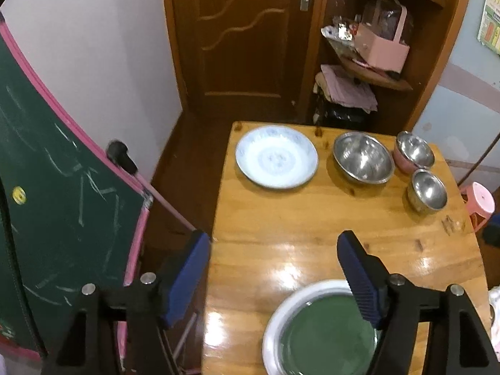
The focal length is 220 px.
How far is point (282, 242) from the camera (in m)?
0.396
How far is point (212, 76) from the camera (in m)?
1.351
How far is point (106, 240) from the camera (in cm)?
39.8
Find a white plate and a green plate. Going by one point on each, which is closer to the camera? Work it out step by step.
White plate: at (279, 157), depth: about 50.6 cm
Green plate: at (327, 344), depth: about 27.2 cm
Compare the depths: 27.2 < 50.6
Closer to the camera: green plate
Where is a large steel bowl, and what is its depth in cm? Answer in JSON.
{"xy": [359, 154], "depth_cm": 51.3}
